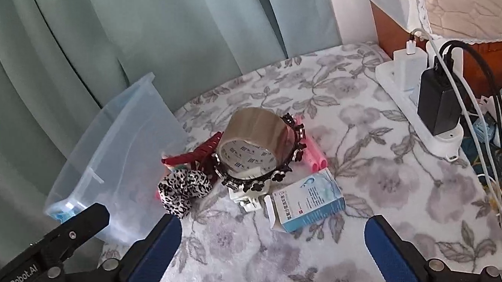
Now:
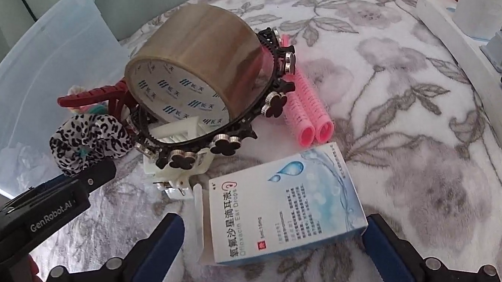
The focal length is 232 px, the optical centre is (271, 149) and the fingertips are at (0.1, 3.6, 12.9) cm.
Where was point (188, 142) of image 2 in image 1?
[259, 177]
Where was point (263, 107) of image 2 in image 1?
[293, 157]
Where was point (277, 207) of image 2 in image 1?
[305, 196]
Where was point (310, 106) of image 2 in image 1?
[314, 153]
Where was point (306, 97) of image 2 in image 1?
[312, 149]
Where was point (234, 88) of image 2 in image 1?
[277, 149]
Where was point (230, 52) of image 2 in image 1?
[272, 131]
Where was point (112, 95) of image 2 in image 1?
[193, 158]
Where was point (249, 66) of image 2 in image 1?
[282, 137]
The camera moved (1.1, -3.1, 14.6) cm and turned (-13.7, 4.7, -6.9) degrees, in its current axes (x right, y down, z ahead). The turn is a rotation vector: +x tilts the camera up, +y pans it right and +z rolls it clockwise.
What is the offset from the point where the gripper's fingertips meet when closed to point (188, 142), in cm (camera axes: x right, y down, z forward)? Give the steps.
In image 1: (259, 177)
Lens distortion: too large to triangulate
Depth by eye ~ 12.4 cm
Right of the camera ~ -4.6 cm
Down from the camera ~ -0.4 cm
From the fingertips = (right, down, depth) - fingertips = (-4.6, -0.4, 12.4) - (0.1, 3.6, 12.9) = (-4.7, -4.0, -0.5) cm
Would closing now pinch that exact spot? no
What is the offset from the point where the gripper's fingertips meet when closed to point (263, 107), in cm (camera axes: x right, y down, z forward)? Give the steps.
In image 1: (293, 157)
Lens distortion: too large to triangulate
Depth by eye ~ 12.7 cm
Right of the camera = (x - centre x) * depth / focal length = (263 - 271) * 12.7 / 232 = -0.4 cm
Down from the camera = (y - centre y) * depth / focal length = (107 - 149) * 12.7 / 232 = -2.3 cm
From the fingertips = (right, down, depth) - fingertips = (-0.4, -2.3, 12.7) - (0.1, 3.6, 12.9) = (-0.5, -5.9, -0.2) cm
Would closing now pinch that exact spot? no
